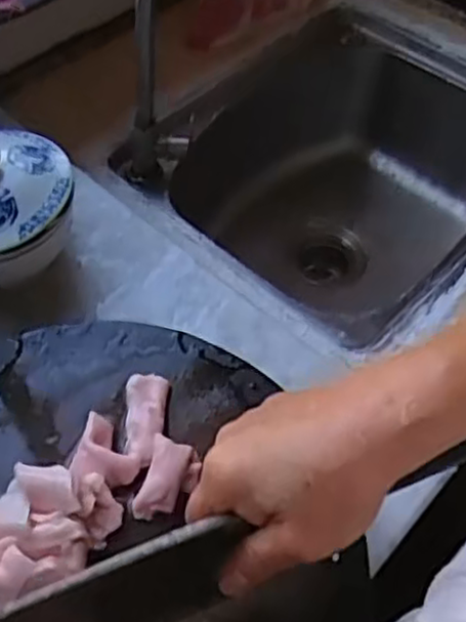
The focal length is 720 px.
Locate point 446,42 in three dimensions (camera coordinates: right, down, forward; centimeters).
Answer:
(28.2, -35.5, 93.2)

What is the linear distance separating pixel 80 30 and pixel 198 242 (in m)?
0.344

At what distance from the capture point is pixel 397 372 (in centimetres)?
33.5

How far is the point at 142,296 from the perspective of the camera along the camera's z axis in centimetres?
58.9

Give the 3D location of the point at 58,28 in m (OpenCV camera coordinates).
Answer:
(-0.212, -0.344, 0.837)

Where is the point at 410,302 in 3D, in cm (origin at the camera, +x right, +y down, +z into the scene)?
(17.0, -0.9, 70.3)

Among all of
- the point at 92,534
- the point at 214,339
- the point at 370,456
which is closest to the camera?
the point at 370,456

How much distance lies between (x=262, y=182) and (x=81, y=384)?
58.2cm

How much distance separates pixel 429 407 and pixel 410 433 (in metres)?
0.014

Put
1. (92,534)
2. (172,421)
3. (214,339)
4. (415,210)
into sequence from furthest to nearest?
(415,210) → (214,339) → (172,421) → (92,534)

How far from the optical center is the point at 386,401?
1.057ft

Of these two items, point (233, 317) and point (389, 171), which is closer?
point (233, 317)

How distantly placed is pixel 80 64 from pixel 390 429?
759mm

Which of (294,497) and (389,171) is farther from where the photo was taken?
(389,171)

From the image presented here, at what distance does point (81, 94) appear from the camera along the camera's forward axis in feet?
3.157

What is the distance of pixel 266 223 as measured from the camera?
40.50 inches

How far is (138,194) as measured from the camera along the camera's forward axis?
0.751m

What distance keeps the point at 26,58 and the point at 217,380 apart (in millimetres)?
569

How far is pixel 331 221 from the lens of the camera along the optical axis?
1041mm

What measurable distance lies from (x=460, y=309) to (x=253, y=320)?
0.683 feet

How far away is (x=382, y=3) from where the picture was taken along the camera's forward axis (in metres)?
0.951

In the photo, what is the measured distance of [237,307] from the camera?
0.611 meters

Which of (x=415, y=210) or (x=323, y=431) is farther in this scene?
(x=415, y=210)
